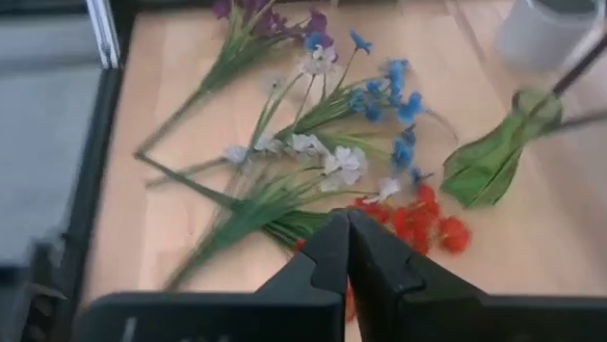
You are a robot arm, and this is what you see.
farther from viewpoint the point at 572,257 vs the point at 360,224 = point at 572,257
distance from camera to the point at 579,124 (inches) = 15.1
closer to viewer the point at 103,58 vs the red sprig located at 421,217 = red sprig located at 421,217
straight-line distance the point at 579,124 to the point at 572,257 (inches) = 6.7
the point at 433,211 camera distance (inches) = 12.5
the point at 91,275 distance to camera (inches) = 12.2
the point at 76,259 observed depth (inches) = 12.4
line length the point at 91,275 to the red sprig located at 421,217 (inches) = 12.1
